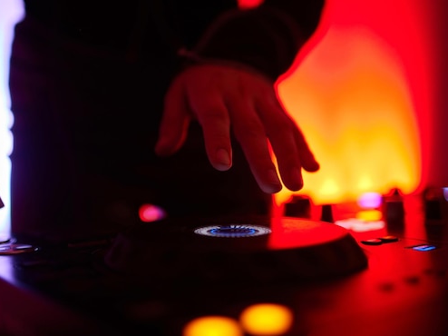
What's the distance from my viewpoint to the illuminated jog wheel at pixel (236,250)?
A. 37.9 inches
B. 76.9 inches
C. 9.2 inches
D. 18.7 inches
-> D
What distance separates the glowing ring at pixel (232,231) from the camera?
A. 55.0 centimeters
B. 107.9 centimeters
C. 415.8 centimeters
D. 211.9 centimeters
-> A
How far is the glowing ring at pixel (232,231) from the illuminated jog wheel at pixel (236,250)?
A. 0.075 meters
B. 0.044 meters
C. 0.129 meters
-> A
